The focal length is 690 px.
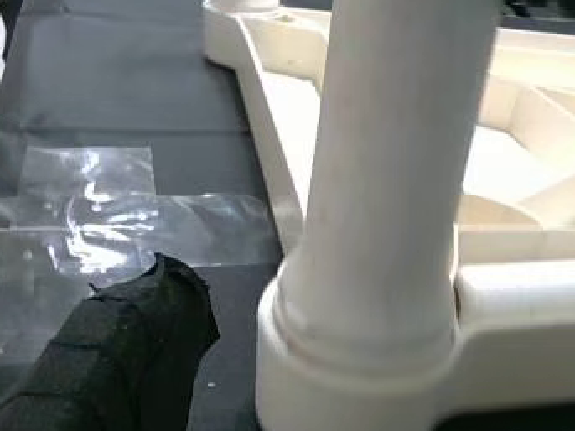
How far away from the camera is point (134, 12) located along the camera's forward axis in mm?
538

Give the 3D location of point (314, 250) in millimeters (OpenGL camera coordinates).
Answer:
(7, -8, -170)

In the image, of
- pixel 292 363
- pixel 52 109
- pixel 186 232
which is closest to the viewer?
pixel 292 363

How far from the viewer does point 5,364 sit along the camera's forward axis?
0.217 m

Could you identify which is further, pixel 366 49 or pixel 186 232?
pixel 186 232

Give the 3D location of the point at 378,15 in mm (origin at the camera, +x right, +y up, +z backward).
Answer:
(19, 41, -137)

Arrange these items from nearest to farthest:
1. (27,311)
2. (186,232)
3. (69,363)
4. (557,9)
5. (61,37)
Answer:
(69,363), (557,9), (27,311), (186,232), (61,37)

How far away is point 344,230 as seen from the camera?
0.161 metres

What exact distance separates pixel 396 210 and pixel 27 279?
0.155m

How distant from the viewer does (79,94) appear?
39.8cm

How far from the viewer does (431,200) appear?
6.09 inches

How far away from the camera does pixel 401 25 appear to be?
13.5 cm

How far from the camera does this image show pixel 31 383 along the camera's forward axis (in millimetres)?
73

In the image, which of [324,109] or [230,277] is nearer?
[324,109]

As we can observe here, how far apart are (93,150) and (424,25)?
0.795ft

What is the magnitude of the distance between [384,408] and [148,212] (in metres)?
0.160

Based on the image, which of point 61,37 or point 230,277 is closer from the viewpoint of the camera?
point 230,277

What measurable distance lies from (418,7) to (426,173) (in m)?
0.037

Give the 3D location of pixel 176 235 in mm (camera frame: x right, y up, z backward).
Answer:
(-44, -8, -286)

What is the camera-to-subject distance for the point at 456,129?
148mm

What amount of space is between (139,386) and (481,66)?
0.337ft

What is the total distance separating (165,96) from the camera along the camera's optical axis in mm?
408

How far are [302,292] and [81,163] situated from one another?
0.624 ft
